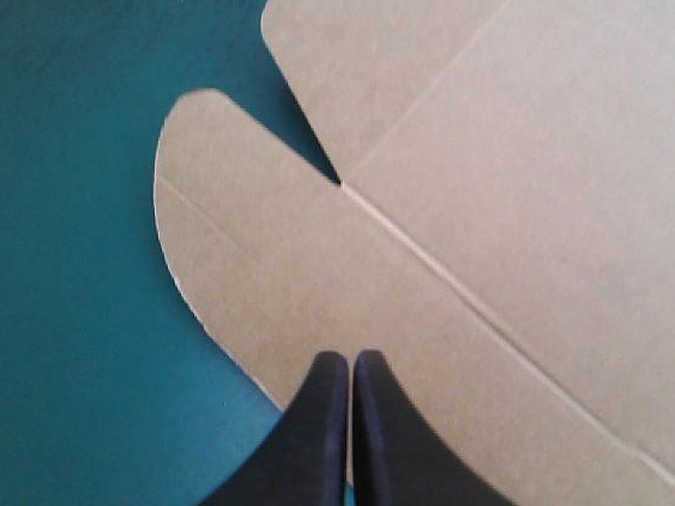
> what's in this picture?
A piece of creased tan cardboard with rounded flaps lies on a dark teal surface, with dark gripper fingers at the bottom edge.
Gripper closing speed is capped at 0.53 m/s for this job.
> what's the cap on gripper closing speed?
It's capped at 0.53 m/s.
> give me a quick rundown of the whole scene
Plain tan cardboard with fold lines and rounded flaps fills the right side and much of the middle. The surface around it is dark teal, and two dark pointed gripper fingers come in from the bottom edge.
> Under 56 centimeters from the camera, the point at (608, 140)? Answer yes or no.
yes
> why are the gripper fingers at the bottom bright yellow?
They aren't yellow, they're dark, close to black.
